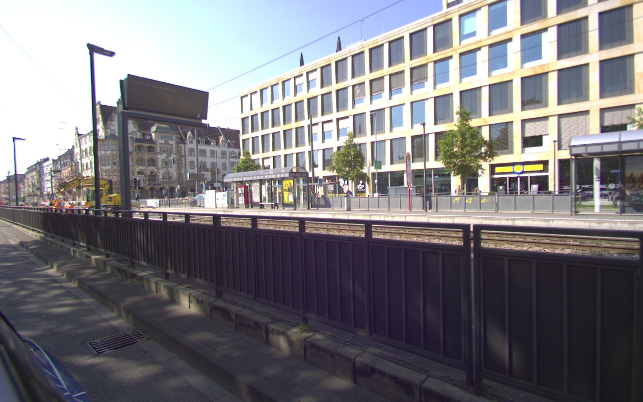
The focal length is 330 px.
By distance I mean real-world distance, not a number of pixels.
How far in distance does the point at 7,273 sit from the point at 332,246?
22.9ft

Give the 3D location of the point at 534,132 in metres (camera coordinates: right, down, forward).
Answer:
(19.42, -5.81, 29.78)

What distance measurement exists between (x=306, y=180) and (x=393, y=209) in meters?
6.98

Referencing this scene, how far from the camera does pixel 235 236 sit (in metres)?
9.18

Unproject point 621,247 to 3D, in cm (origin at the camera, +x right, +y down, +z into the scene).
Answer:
(794, 121, 868)

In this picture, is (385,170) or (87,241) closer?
(87,241)

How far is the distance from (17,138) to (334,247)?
68.2 feet

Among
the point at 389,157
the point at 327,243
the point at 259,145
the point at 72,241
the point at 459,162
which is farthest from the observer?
the point at 259,145

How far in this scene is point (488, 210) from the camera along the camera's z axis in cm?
1577

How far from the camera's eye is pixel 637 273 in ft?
13.1

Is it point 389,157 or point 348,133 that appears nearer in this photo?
point 348,133

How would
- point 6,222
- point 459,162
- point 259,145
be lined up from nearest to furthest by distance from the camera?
point 6,222 → point 459,162 → point 259,145

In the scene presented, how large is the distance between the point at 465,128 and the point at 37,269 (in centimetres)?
2795

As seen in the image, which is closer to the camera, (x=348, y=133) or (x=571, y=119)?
(x=571, y=119)

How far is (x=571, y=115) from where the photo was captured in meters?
27.9

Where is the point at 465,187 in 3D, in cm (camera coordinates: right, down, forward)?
(1240, -100, 2778)

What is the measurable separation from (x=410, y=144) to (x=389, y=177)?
454cm

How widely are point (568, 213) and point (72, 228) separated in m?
17.3

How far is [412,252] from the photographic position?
5860 mm

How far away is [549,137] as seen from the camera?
94.7 feet

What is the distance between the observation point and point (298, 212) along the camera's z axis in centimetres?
2053

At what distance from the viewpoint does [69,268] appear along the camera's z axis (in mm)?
6835

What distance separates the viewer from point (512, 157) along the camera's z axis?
3072 cm
